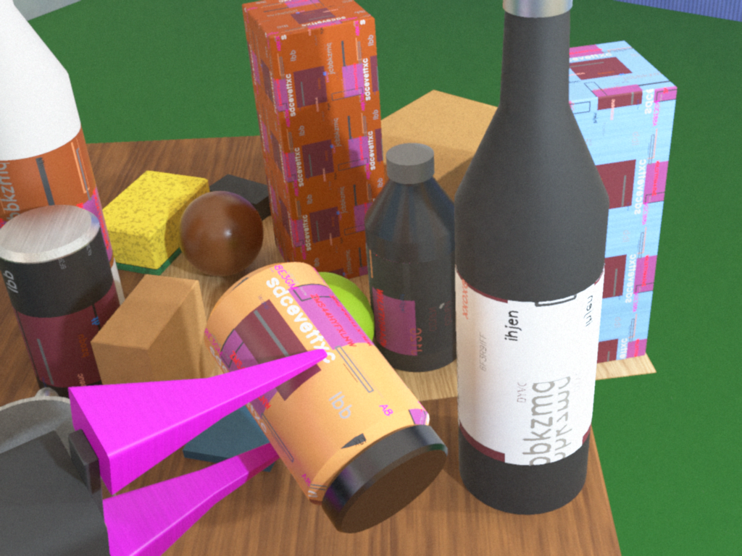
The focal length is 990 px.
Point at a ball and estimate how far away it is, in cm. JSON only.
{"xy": [220, 233], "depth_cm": 74.1}
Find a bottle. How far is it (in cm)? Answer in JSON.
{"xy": [529, 279], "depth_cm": 47.2}
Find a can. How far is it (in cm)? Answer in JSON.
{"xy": [59, 291], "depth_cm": 61.2}
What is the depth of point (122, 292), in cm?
75.7
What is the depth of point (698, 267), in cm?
235.2
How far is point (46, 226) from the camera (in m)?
0.624
